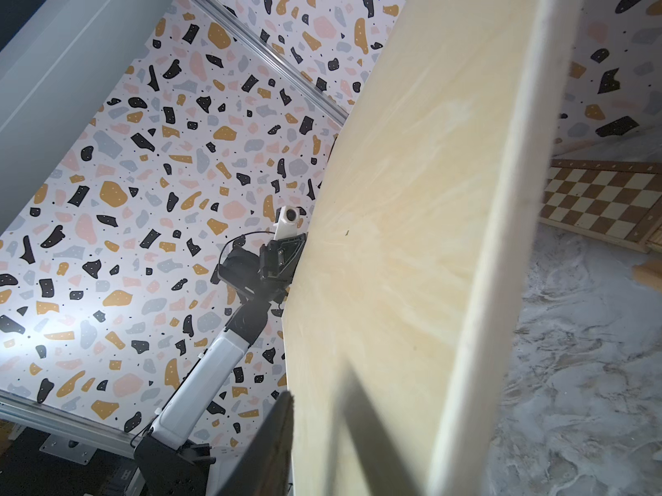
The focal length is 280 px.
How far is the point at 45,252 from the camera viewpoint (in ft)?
2.293

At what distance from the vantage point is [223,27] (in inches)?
31.35

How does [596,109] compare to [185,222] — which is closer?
[596,109]

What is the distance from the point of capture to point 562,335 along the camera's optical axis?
0.412m

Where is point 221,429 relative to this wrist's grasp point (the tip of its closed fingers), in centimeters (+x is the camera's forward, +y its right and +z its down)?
(70.6, -31.2, 42.7)

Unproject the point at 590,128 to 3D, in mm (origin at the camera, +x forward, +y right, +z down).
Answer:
(528, 516, -222)

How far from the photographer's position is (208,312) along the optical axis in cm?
80.2

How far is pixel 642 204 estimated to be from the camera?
37.9cm

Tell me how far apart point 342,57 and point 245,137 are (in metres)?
0.342

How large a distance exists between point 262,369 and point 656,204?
897mm

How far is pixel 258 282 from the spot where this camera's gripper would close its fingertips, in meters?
0.467

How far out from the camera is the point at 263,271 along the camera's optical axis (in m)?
0.507

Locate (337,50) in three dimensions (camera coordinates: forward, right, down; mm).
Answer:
(698, 19, -463)

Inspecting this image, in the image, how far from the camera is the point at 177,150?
785 millimetres

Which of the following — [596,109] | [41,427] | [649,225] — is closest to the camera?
[649,225]

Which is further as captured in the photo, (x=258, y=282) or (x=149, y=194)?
(x=149, y=194)

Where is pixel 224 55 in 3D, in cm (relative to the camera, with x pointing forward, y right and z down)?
(80.5, -30.0, -51.1)

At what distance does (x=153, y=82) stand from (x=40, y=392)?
2.484ft

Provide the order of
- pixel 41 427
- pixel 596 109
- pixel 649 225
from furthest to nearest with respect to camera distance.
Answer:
1. pixel 41 427
2. pixel 596 109
3. pixel 649 225

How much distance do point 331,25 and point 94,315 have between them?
873 mm

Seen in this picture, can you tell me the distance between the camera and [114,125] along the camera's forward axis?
2.440ft

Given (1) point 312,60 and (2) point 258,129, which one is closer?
(1) point 312,60

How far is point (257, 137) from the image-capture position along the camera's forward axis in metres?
0.840

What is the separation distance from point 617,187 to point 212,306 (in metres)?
0.909

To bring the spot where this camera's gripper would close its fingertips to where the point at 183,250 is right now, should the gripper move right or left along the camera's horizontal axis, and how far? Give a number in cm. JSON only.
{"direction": "left", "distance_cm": 40.9}

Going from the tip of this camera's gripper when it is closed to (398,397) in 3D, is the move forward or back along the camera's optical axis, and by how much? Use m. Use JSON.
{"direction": "back", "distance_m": 0.025}

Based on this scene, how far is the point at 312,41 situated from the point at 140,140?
51.2cm
